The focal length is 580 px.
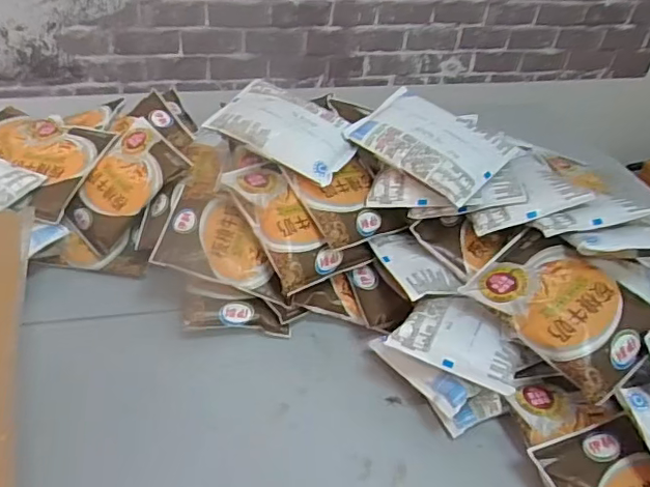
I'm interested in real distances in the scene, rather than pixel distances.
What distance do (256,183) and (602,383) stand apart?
0.319 metres

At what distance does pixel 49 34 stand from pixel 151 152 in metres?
0.517

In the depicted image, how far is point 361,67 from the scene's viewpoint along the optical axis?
117.4cm

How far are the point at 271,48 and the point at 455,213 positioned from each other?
690mm

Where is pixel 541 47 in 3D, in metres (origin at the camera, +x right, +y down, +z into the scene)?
(0.474, -0.432, 1.307)

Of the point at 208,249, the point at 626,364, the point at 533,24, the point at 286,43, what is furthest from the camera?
the point at 533,24

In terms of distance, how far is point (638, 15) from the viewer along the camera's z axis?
1317 millimetres

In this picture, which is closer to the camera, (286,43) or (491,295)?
(491,295)

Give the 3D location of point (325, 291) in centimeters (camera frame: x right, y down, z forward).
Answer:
(0.0, 4.4, 53.1)

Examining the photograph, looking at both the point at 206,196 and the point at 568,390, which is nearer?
the point at 568,390

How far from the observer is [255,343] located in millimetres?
522

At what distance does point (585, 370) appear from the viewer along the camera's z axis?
17.34 inches

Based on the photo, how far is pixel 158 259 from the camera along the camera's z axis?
505mm

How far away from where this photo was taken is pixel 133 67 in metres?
1.021

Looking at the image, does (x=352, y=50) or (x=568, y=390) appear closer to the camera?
(x=568, y=390)

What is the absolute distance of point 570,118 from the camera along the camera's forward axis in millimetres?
1342

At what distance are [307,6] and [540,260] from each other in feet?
2.455

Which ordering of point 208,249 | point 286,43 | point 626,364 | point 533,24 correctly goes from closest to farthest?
point 626,364 < point 208,249 < point 286,43 < point 533,24

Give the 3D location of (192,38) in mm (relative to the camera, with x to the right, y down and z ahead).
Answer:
(-238, -367, 1023)

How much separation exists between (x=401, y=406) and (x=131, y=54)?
81.0 cm

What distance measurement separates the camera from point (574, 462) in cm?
43.1

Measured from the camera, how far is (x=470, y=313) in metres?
0.494

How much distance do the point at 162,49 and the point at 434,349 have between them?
79.7cm
